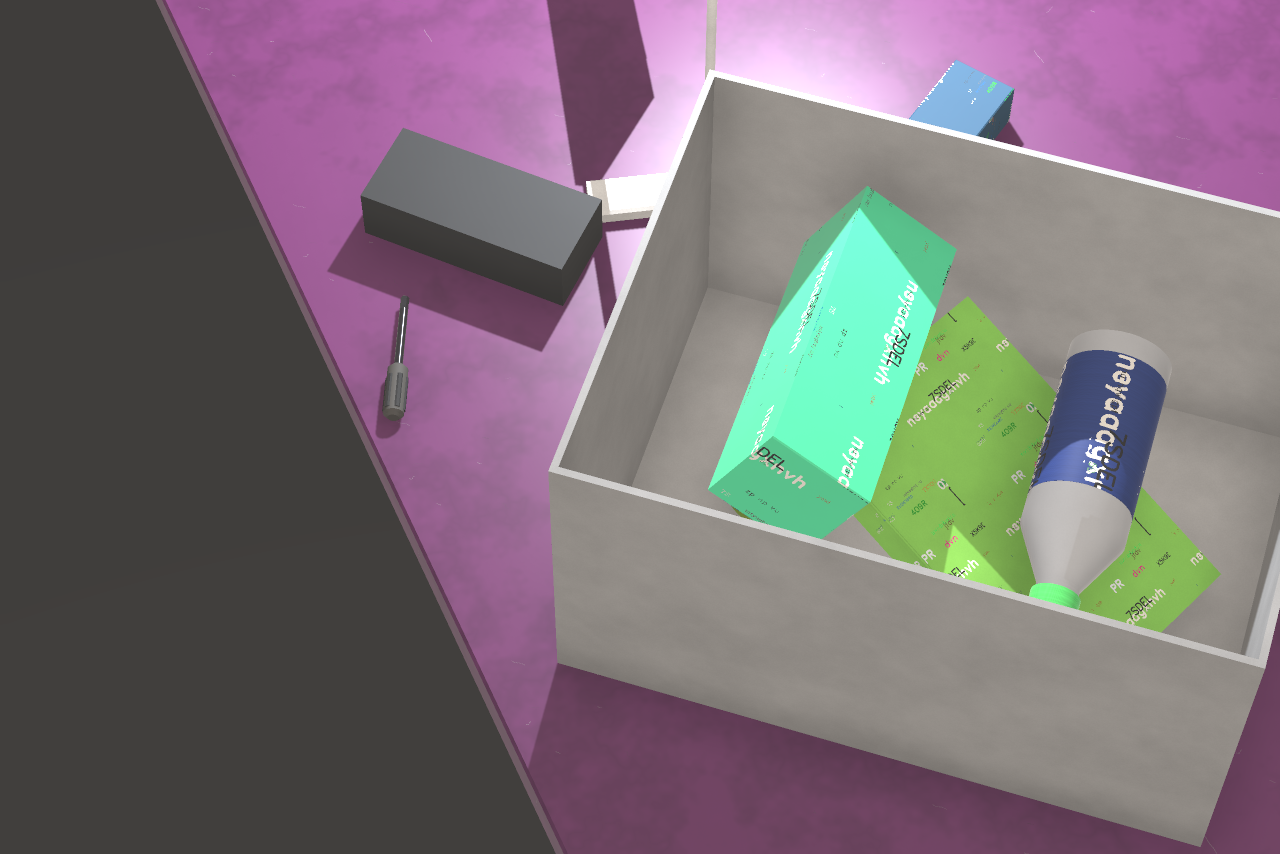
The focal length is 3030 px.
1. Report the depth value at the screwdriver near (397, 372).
1.95 m
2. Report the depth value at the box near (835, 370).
1.73 m
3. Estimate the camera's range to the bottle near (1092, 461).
1.78 m
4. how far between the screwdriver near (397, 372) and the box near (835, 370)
0.35 m
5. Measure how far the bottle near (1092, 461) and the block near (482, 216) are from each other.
0.45 m
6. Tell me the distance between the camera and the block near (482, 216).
1.98 m
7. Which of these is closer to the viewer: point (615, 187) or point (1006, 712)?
point (1006, 712)
